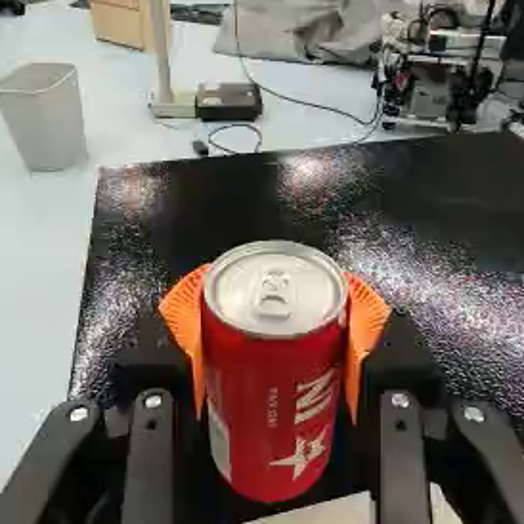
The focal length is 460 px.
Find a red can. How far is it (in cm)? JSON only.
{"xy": [276, 396], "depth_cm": 16.9}
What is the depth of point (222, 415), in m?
0.184
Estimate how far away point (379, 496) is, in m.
0.102
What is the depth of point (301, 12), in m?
3.603
